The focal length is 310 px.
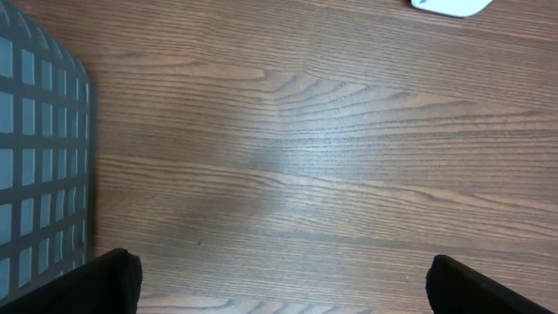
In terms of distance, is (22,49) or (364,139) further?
(364,139)

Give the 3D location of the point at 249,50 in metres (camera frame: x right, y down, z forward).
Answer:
(-0.035, -0.129, 0.369)

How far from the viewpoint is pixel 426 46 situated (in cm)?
38.6

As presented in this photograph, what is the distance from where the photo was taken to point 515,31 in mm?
395

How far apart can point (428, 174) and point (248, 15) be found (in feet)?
0.989

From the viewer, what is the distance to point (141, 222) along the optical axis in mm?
362

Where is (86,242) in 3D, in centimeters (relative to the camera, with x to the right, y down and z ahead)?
(-20.8, 9.2, 32.8)

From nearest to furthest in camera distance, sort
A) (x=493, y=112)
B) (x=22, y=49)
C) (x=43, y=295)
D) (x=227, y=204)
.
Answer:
(x=43, y=295)
(x=22, y=49)
(x=227, y=204)
(x=493, y=112)

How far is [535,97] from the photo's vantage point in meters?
0.400

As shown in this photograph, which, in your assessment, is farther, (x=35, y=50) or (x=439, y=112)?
(x=439, y=112)

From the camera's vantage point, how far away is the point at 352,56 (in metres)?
0.379

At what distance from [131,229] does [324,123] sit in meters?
0.264

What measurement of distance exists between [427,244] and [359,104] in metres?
0.202

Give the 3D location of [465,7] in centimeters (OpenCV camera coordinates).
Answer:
(22.4, -18.0, 36.1)

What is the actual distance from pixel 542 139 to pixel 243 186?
404mm

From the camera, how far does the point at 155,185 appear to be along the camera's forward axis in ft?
1.190

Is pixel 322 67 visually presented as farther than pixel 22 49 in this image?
Yes

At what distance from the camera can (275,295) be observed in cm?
37.8

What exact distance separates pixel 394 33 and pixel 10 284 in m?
0.443

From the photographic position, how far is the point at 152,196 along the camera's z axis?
1.190 ft

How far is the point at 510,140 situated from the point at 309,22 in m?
0.307

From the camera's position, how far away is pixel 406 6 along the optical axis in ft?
1.256

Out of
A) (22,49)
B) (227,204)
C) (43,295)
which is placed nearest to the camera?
(43,295)
